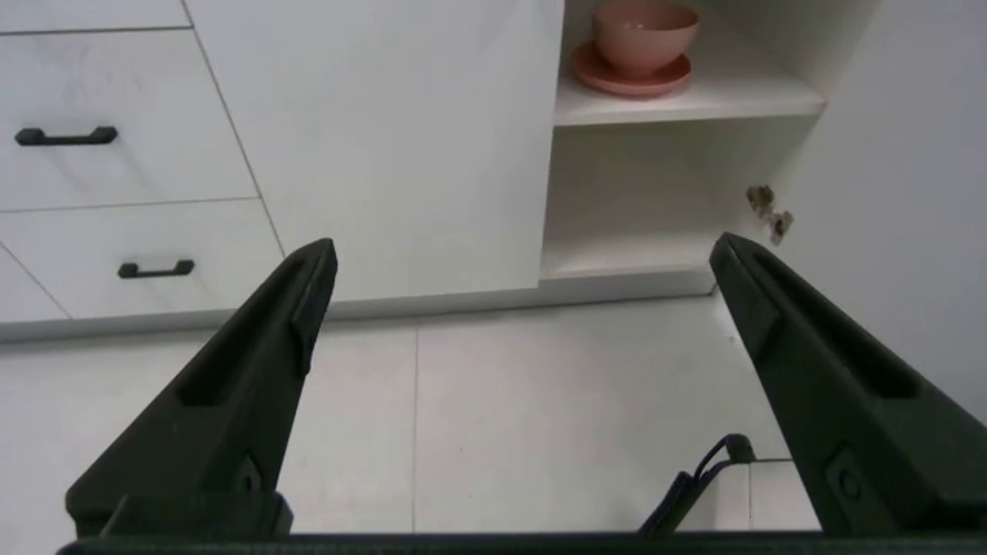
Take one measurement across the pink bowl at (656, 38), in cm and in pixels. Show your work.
Physical size: about 13.0 cm
Edges: (596, 38), (694, 38)
Size in the image = 694 - 596 = 98 px
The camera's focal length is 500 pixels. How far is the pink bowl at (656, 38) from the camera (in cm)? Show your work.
Depth = focal length * physical size / size in the image = 500 * 13.0 / 98 = 66.3 cm
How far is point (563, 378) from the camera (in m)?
0.834
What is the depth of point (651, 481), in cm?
72.2
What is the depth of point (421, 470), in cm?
72.7
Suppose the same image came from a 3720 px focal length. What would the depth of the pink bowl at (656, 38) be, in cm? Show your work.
Depth = focal length * physical size / size in the image = 3720 * 13.0 / 98 = 493.5 cm
